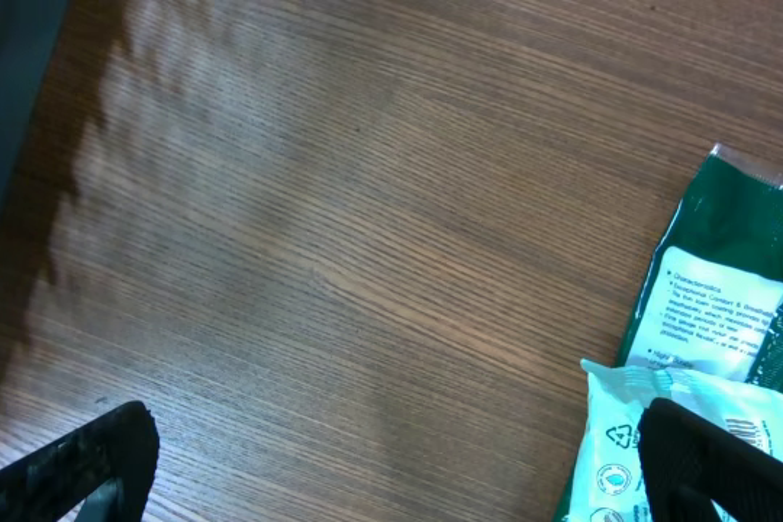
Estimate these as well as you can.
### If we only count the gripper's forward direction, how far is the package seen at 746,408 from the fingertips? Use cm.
7.0

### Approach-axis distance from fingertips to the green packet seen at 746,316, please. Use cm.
9.8

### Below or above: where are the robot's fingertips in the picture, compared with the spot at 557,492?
above

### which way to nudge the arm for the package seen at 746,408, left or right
right

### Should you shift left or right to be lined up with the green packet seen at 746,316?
right

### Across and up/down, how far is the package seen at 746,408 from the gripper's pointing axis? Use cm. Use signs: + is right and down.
[13.7, 6.1]

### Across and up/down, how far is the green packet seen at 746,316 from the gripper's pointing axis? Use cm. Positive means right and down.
[14.8, 3.6]

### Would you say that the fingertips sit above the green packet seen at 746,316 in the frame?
no

